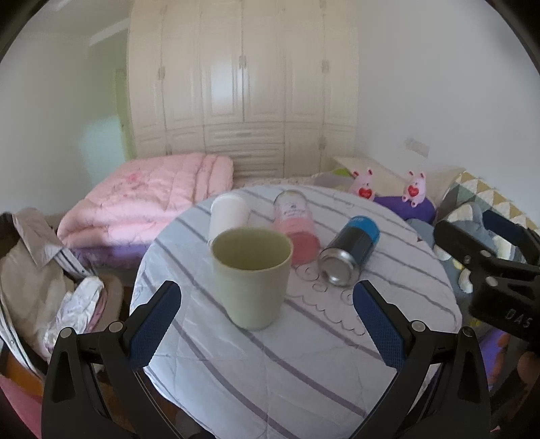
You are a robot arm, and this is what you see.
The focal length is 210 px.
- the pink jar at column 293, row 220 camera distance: 30.7 centimeters
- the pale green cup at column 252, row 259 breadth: 6.9 centimeters
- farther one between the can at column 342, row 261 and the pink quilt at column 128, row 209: the pink quilt
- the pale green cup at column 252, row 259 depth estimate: 23.0 centimeters
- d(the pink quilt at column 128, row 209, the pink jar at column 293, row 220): 82.3 centimeters
